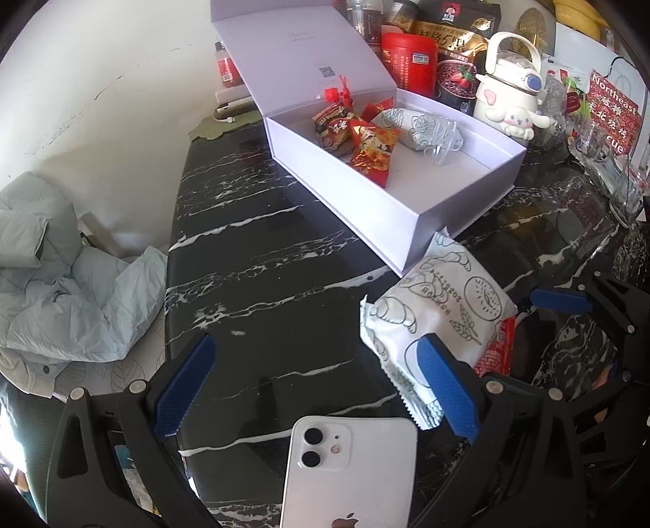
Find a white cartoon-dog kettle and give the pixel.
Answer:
(508, 98)

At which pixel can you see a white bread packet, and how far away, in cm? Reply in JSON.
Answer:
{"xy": [438, 317], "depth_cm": 11.4}

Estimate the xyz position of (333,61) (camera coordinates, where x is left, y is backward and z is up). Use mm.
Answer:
(-23, -275, 284)

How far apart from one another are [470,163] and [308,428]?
0.33 m

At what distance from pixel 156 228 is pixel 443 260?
752 millimetres

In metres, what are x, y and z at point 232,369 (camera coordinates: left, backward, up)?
(0.056, -0.148, -0.073)

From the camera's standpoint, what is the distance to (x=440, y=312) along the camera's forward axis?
0.12 metres

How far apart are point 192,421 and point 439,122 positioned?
0.36 m

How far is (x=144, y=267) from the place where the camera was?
50.1cm

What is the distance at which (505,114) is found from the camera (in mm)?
207

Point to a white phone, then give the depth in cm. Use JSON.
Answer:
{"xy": [350, 472], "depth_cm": 9.7}

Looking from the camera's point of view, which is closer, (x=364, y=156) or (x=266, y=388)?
(x=266, y=388)

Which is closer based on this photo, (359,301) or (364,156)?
(359,301)

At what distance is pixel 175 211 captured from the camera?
0.26m

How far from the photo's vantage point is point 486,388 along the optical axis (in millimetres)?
63

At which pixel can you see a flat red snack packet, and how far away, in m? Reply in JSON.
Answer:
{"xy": [497, 349], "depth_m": 0.119}

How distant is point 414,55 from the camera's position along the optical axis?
280 mm

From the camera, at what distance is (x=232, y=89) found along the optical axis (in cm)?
38.9

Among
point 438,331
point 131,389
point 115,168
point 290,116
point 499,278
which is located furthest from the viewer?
point 115,168

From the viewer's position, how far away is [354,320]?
16.2 centimetres

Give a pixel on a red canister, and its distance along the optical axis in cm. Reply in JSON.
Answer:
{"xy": [410, 61], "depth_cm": 29.1}

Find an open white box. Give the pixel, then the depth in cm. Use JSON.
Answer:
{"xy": [365, 228], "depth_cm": 19.2}

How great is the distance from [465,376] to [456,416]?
0.02 meters
